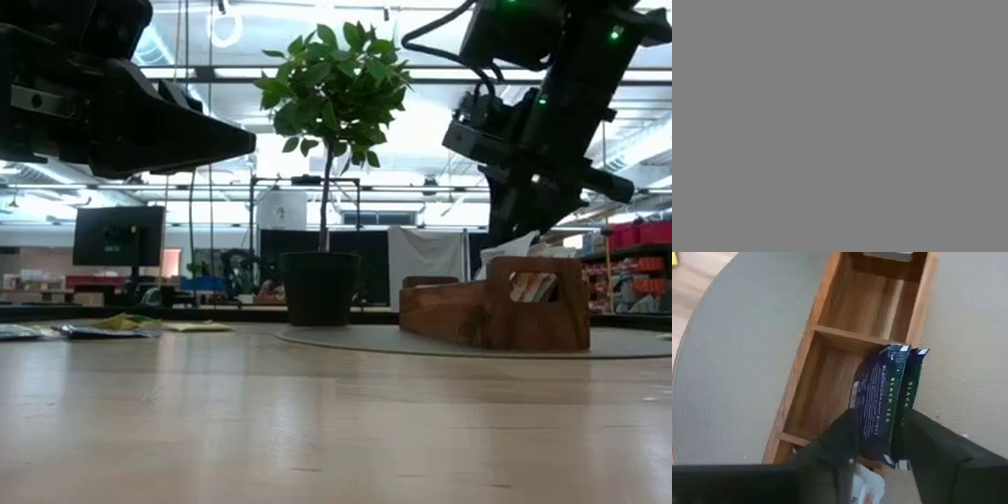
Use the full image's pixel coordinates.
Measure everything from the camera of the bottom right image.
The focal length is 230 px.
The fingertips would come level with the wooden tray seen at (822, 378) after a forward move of 8.4 cm.
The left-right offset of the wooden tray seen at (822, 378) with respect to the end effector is 4.3 cm to the left.
